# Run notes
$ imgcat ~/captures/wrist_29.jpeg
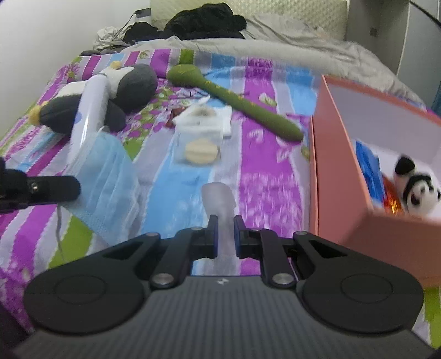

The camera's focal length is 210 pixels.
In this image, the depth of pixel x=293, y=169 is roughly 11.1 inches.
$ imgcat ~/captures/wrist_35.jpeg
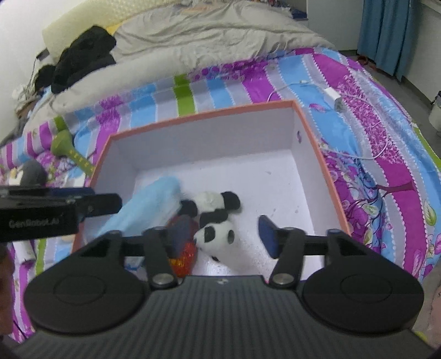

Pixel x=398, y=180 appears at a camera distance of 10.6 inches.
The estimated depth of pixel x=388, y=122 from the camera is 13.7 inches.
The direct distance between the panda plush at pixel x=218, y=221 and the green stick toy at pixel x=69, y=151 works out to 20.6 inches.
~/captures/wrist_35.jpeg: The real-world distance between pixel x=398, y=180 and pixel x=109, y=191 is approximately 20.3 inches.
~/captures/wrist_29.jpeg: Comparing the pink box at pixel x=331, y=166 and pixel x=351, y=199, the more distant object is the pink box at pixel x=331, y=166.
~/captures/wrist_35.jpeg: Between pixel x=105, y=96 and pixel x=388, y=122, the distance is 31.1 inches.
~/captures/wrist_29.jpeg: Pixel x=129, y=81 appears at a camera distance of 14.9 inches.
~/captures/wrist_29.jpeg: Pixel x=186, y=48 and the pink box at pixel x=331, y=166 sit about 24.0 inches from each other.
